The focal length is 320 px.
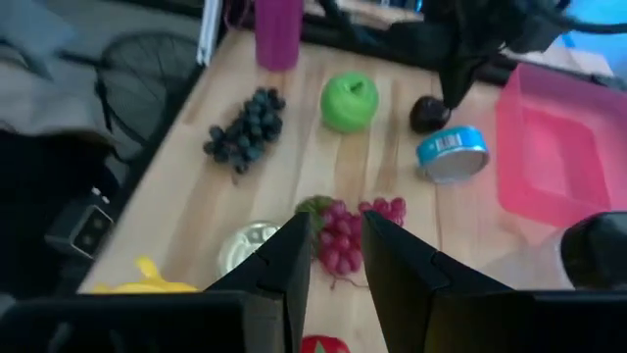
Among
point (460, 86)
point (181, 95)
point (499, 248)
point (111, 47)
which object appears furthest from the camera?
point (111, 47)

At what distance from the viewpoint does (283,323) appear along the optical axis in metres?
0.056

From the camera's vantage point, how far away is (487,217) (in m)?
0.422

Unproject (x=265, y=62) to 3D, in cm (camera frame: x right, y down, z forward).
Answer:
(-7.4, -18.0, 51.6)

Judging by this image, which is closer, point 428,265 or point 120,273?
point 428,265

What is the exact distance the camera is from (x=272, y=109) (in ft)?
1.432

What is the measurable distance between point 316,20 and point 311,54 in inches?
3.10

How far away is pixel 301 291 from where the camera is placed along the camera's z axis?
7.7 cm

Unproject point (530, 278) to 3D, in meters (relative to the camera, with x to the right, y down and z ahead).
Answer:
(0.147, 0.070, 0.213)

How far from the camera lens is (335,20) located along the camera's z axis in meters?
0.536

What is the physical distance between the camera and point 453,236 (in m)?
0.400

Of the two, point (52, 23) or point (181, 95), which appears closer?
point (181, 95)

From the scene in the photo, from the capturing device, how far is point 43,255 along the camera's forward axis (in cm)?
33.6

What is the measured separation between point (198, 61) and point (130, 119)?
81.5cm

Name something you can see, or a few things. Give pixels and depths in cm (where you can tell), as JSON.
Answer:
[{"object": "red pepper", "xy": [318, 345]}, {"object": "red grapes", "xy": [342, 233], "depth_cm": 34.3}]

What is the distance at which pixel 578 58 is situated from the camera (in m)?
0.665

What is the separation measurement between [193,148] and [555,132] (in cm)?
57.7

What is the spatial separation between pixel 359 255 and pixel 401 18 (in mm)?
540
